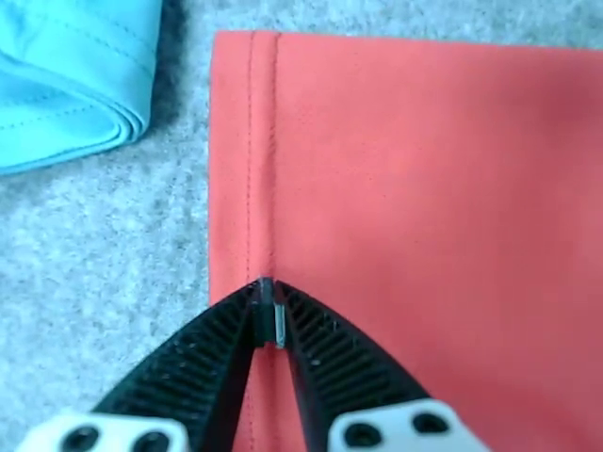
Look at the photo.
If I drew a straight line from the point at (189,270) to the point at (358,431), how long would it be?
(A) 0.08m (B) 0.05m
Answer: A
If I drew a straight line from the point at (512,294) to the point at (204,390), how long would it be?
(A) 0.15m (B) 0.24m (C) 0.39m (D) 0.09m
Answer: D
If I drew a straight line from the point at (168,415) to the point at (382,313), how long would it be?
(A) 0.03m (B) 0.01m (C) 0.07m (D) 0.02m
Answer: C
